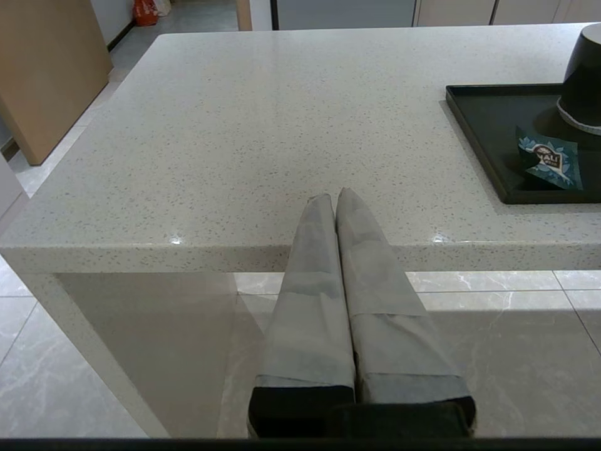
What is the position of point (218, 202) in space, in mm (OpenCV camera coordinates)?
(-82, -23, 405)

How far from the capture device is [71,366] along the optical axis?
1.043m

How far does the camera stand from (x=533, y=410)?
1048 millimetres

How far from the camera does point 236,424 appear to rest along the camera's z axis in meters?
1.031

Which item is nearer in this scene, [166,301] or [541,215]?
[541,215]

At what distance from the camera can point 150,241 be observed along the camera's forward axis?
0.361m

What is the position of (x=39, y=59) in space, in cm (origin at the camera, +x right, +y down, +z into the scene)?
(-114.7, -72.9, 177.7)

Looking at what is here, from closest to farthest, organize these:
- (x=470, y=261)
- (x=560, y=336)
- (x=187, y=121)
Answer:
(x=470, y=261), (x=187, y=121), (x=560, y=336)

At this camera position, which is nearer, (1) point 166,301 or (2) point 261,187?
(2) point 261,187

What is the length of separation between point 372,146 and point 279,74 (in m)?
0.245

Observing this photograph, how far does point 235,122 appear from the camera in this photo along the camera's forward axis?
1.737 feet

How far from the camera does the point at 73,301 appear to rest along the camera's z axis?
412 millimetres

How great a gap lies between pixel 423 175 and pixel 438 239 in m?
0.100

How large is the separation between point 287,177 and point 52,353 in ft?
3.230

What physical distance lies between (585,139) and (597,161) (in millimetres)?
44

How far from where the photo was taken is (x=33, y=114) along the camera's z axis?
1.707m

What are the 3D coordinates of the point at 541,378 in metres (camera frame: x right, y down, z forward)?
(0.662, 0.420, 1.109)

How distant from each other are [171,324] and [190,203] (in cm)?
36.3

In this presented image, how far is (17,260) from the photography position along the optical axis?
0.368m

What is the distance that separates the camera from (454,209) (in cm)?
40.3

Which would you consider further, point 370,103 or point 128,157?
point 370,103

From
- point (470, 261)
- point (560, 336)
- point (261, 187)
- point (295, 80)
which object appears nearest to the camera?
point (470, 261)

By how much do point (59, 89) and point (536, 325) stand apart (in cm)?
219.6
